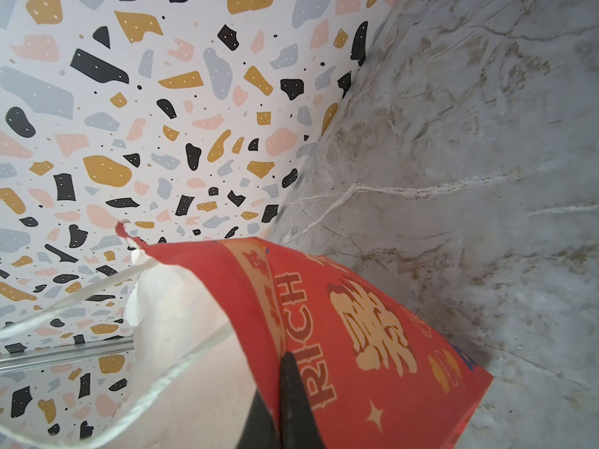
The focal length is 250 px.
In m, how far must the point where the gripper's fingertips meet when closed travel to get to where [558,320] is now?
0.244

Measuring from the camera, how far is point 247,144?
0.449 meters

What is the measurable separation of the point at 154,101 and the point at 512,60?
41.6 centimetres

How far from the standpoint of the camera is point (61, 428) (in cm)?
57.0

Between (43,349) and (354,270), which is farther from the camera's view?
(43,349)

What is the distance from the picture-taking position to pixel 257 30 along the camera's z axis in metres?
0.334

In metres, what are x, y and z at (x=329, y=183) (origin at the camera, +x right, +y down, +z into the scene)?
(0.048, -0.066, 0.437)

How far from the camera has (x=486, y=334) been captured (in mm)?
251

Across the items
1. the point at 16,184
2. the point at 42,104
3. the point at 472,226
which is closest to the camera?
the point at 472,226

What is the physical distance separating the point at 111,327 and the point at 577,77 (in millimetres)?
954

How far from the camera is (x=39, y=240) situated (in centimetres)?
41.6

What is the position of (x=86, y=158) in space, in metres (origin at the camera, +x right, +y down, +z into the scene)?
(-0.328, -0.094, 0.359)

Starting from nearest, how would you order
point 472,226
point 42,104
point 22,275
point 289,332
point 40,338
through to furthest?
point 289,332, point 472,226, point 42,104, point 22,275, point 40,338

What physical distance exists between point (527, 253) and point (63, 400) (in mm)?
966

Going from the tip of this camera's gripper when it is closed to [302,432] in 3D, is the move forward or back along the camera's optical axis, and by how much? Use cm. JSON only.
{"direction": "back", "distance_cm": 3.4}

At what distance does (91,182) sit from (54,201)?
7.0cm

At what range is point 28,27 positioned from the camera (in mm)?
247

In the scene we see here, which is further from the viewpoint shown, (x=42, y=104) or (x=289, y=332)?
(x=42, y=104)

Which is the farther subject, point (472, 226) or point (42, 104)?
point (42, 104)

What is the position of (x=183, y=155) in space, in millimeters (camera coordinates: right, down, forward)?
(-201, -111, 416)

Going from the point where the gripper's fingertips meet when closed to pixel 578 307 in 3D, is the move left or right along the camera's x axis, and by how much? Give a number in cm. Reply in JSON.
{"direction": "right", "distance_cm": 21.7}

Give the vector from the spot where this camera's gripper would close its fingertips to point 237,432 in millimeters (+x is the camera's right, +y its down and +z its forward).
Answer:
(-22, 45, 26)

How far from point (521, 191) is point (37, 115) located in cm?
55.1

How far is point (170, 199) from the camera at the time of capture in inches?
18.33

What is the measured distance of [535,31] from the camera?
236 mm

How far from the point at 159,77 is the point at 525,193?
430 mm

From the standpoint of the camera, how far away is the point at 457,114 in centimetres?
28.2
